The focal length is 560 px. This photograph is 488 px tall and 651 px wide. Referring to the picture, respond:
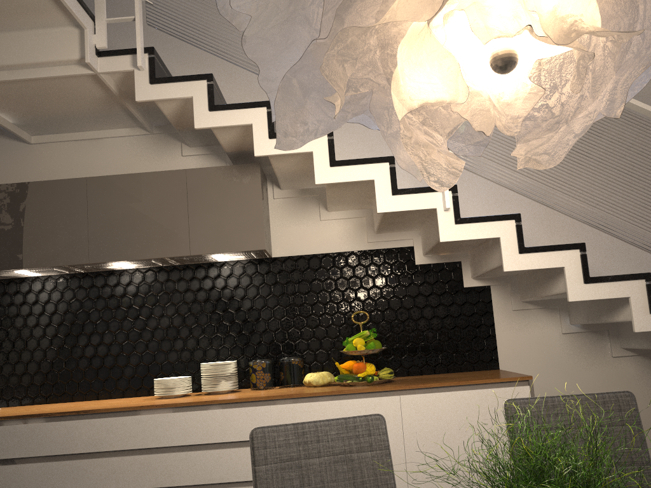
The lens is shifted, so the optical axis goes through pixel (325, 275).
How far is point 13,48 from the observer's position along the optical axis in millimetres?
2851

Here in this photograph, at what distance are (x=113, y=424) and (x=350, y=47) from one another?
252cm

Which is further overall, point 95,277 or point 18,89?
point 95,277

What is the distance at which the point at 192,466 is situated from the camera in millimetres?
2940

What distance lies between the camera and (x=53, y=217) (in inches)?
132

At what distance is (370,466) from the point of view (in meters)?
1.72

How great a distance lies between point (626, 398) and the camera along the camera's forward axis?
185 centimetres

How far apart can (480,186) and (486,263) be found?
71 centimetres

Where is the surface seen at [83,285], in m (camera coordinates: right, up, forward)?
(-1.57, -0.07, 3.66)

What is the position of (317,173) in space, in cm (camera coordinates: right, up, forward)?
(-4, 51, 281)

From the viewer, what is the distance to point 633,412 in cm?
184

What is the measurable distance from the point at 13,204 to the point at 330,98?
288cm

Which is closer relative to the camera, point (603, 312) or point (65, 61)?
point (65, 61)

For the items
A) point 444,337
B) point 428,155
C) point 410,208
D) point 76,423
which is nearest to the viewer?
point 428,155

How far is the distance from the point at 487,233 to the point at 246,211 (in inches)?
55.3

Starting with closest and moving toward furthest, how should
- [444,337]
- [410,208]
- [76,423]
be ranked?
[410,208], [76,423], [444,337]

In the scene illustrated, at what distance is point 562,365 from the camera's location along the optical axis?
11.7 ft

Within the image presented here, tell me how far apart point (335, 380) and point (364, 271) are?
0.76 metres

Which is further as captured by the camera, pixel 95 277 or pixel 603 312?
pixel 95 277

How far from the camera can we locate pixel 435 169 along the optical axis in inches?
46.2

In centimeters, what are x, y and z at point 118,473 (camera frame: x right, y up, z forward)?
(-108, -104, 294)

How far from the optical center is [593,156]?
2.73 metres

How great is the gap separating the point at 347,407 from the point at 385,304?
2.84ft
